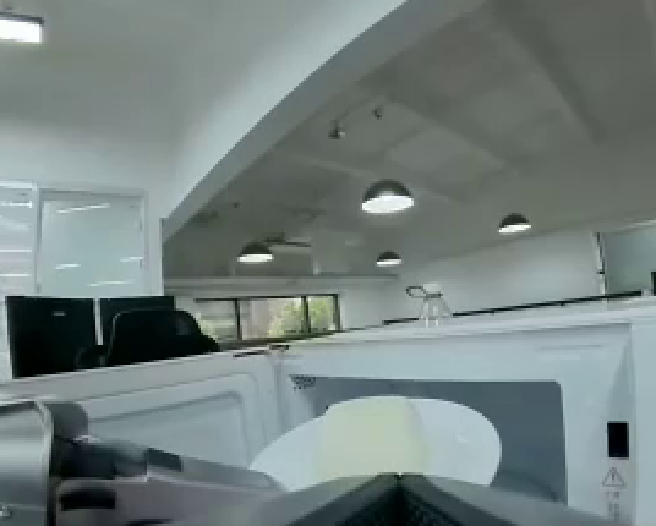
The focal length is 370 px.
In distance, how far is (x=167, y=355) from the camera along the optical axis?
1.297 m

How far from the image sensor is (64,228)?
2.946 meters

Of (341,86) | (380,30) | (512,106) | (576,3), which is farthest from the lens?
(512,106)

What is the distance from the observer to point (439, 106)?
3.933 m

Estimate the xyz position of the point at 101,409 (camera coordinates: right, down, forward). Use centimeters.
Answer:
(-19.6, 11.8, 28.7)

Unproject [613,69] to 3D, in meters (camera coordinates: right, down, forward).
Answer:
(2.862, -2.152, 2.974)

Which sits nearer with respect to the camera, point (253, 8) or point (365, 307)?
point (253, 8)

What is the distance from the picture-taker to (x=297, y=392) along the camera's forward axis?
1.257 ft

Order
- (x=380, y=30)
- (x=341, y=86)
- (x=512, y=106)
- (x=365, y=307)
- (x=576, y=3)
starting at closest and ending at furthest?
(x=380, y=30), (x=341, y=86), (x=576, y=3), (x=512, y=106), (x=365, y=307)

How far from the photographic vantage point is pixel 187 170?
298.2 centimetres

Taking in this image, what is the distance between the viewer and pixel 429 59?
3.215 m

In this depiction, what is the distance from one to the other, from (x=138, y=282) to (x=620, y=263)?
20.661ft

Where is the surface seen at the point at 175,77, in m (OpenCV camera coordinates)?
(-1.561, -1.846, 3.539)

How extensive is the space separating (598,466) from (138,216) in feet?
12.149

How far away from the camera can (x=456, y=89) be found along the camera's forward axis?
11.918 ft

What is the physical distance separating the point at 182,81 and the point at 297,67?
2.167 meters

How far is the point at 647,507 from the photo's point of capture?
0.112 metres

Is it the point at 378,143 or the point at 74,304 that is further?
the point at 378,143

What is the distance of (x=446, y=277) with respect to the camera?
603.8 centimetres

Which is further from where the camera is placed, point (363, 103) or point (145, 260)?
point (363, 103)

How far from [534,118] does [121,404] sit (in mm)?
5034

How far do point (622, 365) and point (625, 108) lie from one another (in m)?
5.218

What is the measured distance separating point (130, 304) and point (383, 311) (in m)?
4.967
